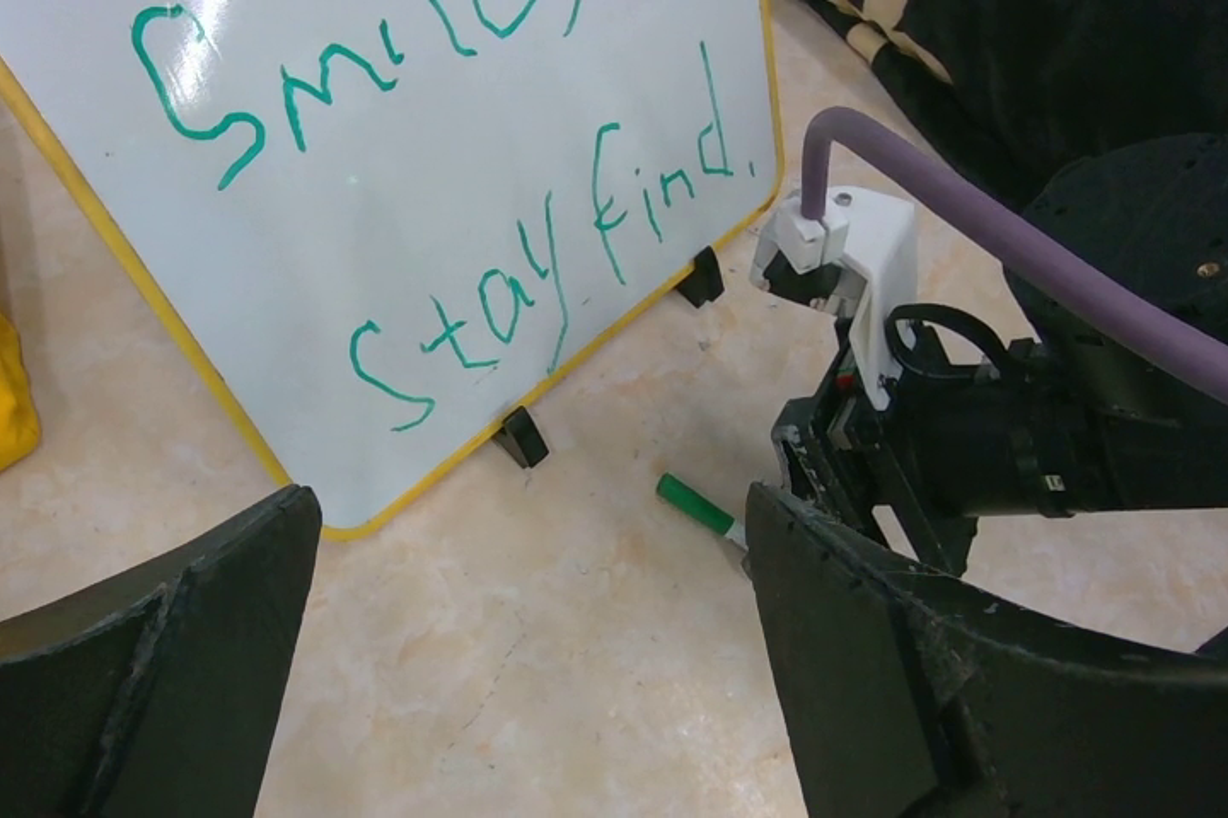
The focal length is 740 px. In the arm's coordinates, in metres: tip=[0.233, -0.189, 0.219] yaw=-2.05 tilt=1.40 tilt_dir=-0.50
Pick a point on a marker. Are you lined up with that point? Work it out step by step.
Marker: pixel (676, 493)
Where the gripper would land, going straight down: (472, 688)
Gap right in the image ≈ 0.099 m
Gap up in the image ≈ 0.096 m
Image right, in the arm's axes = (cos(yaw), sin(yaw)) = (cos(-2.05), sin(-2.05)) = (-0.461, -0.887)
Image up, in the arm's axes = (-sin(yaw), cos(yaw)) = (0.887, -0.461)
Move = gap right × image right + gap up × image up = 0.099 × (-0.461, -0.887) + 0.096 × (0.887, -0.461) = (0.040, -0.132) m
Goal = tip + move = (0.233, -0.189) + (0.040, -0.132) = (0.273, -0.321) m
Distance to move = √(0.040² + (-0.132)²) = 0.138 m
Lined up (within 0.02 m)? 0.138 ≥ 0.02, so no
